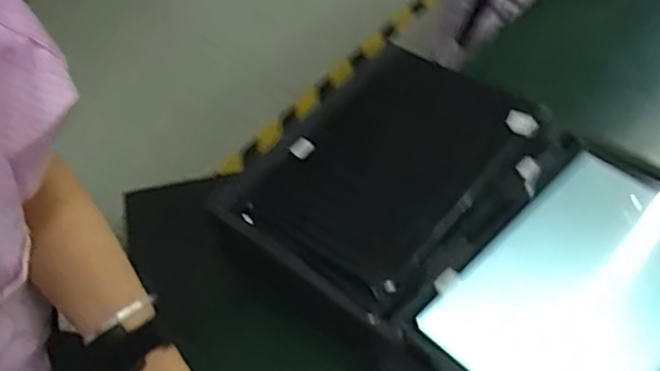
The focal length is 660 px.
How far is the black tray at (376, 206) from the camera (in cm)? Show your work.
Opposite edges: (295, 276), (491, 89)
Real span ≈ 26.1 cm
Apparent span = sqrt((491 - 295)^2 + (276 - 89)^2) = 271 px
Depth = focal length * real span / apparent span = 660 * 26.1 / 271 = 63.6 cm
